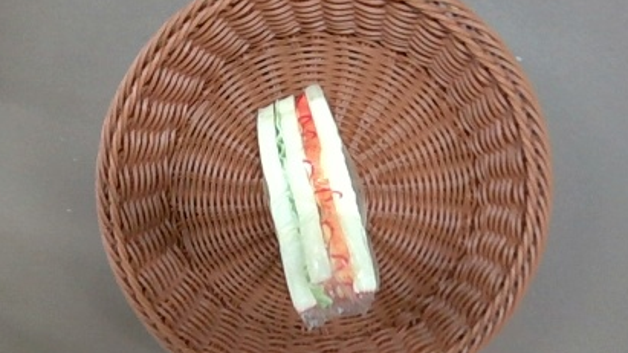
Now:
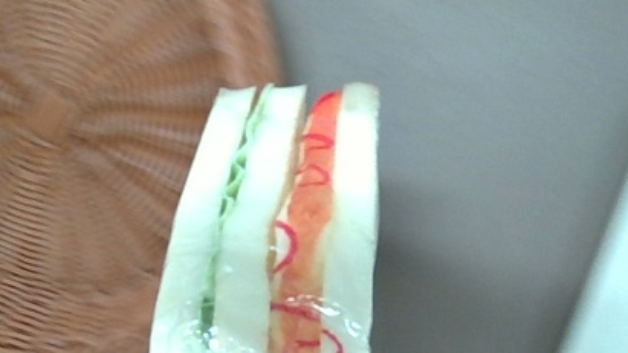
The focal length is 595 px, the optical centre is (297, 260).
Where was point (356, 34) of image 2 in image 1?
[577, 149]
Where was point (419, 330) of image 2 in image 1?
out of view
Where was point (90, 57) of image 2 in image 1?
[357, 147]
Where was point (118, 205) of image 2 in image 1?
hidden
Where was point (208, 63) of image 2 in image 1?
[464, 164]
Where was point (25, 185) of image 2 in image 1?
hidden
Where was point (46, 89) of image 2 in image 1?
hidden
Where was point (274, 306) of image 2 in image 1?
out of view
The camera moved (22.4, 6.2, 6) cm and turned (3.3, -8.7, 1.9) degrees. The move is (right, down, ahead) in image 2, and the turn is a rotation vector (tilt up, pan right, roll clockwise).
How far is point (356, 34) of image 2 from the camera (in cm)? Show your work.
Match in image 1: (577, 149)
Lens distortion: small
Without the rotation = (577, 149) rotated by (-3.3, 8.7, -1.9) degrees = (689, 164)
Disparity in x = 689 - 356 = 333 px
Pixels from centre = 689 - 297 = 392 px
Depth = (focal length * move right - pixels from centre * move ahead) / disparity = (595 * 22.4 - 392 * 6) / 333 = (13328 - 2352) / 333 = 10976 / 333 = 33.0 cm
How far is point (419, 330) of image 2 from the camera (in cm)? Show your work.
Match in image 1: out of view, so can't triangulate
Depth by eye: about 35.2 cm
